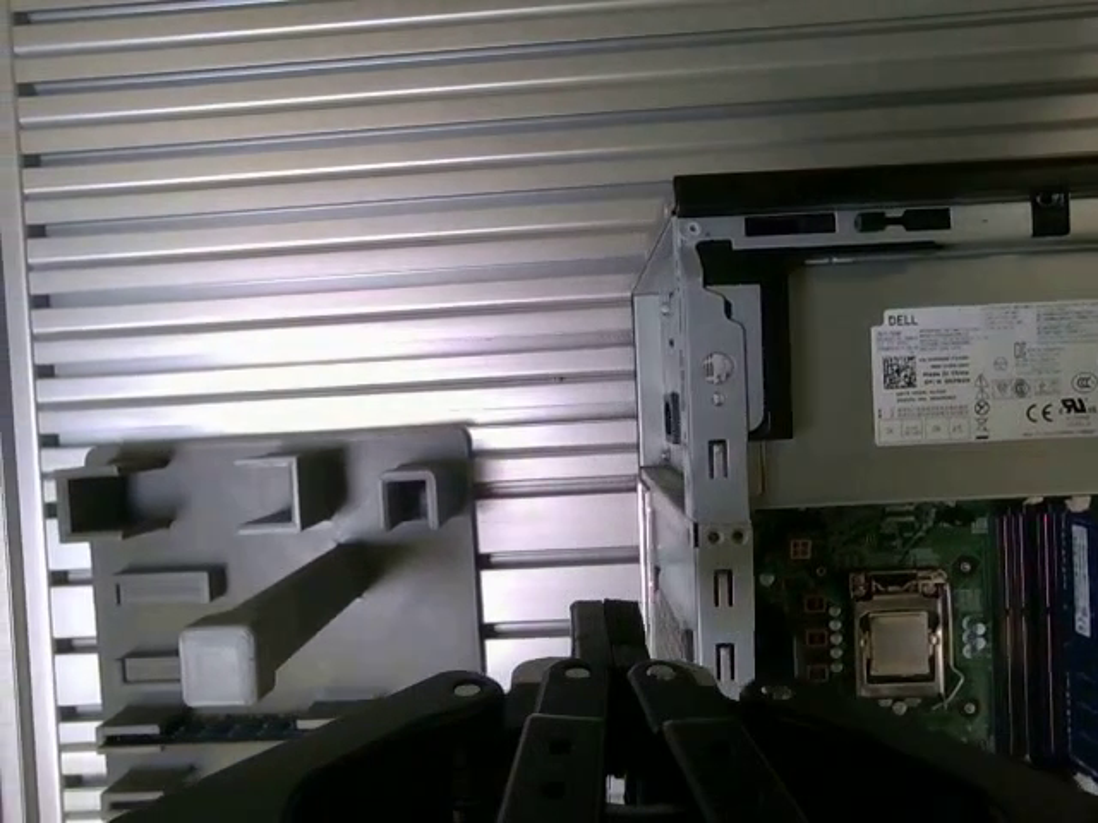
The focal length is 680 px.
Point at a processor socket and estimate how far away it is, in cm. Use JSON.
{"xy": [901, 607], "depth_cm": 35.0}
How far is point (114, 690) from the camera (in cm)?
37.7
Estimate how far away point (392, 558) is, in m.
0.371
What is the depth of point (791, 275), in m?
0.211
